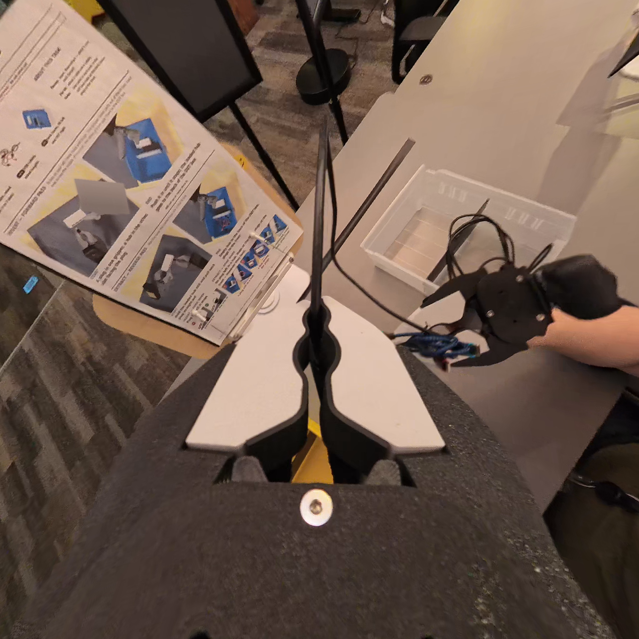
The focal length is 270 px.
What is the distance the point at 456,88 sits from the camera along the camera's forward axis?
2.356ft

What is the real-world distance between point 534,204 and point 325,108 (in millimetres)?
1828

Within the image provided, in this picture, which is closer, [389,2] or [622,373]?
[622,373]

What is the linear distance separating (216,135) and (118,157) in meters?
2.195

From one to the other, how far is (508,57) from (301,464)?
1116 millimetres

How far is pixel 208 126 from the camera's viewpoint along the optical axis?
215.6 centimetres

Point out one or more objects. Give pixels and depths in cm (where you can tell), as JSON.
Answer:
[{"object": "instruction sheet", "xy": [114, 179]}, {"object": "black cable", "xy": [348, 277]}, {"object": "clear bin", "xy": [460, 221]}, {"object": "thin black hub", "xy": [319, 221], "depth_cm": 12.1}]

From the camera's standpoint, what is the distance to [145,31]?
0.620 meters

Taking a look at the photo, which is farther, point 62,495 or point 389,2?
point 389,2

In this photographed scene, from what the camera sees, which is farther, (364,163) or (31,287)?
(31,287)

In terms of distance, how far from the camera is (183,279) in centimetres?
44.7

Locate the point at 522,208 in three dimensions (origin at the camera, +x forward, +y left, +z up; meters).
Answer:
(0.474, -0.358, 0.196)

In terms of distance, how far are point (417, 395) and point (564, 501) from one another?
0.644m

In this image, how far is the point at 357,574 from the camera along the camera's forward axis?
42 millimetres

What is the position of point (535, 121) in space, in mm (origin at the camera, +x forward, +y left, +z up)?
(595, -479, 439)

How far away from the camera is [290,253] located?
0.542 metres

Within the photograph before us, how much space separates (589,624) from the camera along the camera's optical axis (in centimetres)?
4.1

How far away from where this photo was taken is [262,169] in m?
1.832
